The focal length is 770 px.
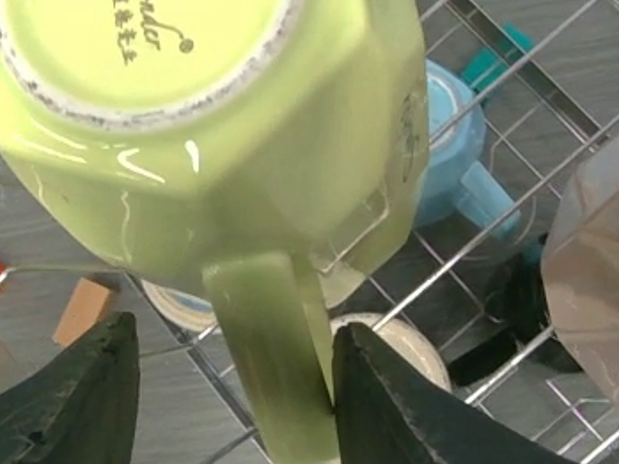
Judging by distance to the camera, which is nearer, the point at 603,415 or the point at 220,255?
the point at 220,255

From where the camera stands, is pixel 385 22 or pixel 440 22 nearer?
pixel 385 22

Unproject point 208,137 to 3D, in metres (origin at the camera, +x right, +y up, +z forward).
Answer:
(-0.015, 0.013, 0.108)

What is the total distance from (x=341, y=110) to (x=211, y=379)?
440mm

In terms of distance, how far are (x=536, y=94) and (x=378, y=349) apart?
0.477 meters

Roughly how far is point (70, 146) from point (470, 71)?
453 millimetres

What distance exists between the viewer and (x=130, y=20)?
109mm

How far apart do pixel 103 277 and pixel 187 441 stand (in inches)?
5.29

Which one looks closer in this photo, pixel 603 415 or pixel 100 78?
pixel 100 78

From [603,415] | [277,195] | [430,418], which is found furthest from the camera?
[603,415]

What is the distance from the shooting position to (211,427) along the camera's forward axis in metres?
0.539

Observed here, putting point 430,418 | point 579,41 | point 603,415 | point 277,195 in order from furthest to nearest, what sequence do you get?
point 579,41
point 603,415
point 277,195
point 430,418

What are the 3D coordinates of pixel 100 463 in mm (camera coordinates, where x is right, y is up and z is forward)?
(-29, -32, 102)

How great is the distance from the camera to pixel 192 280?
0.443ft

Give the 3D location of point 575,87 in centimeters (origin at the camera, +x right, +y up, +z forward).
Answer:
(18.8, 10.3, 56.2)

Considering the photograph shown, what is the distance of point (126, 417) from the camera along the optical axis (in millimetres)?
122

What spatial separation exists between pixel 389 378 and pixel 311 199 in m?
0.033

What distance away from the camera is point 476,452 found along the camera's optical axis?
3.26 inches

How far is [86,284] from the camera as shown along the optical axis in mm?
538

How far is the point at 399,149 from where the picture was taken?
141mm

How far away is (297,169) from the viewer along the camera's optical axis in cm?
11.9

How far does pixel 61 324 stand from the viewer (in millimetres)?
535
